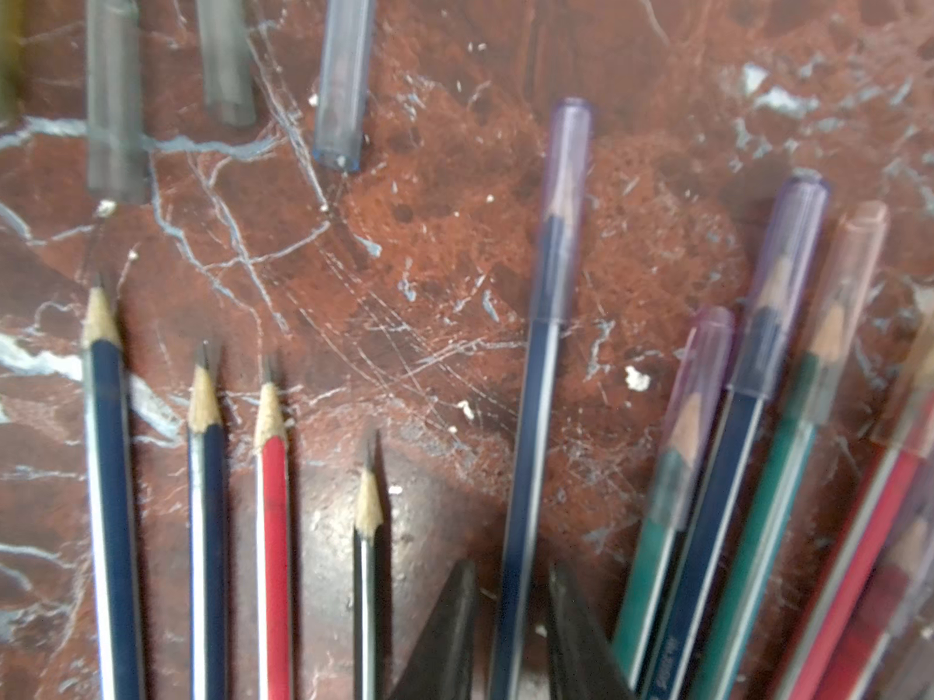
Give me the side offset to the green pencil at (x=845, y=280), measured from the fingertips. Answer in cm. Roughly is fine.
right: 7

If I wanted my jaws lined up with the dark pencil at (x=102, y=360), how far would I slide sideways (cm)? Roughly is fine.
left: 10

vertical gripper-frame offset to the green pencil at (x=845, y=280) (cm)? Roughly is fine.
up: 6

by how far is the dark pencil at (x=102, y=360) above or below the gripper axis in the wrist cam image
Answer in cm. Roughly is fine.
up: 4

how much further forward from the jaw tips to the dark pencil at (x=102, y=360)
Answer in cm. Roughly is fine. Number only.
2

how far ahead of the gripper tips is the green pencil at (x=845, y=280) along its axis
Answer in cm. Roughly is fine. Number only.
2

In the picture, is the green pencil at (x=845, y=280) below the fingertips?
no

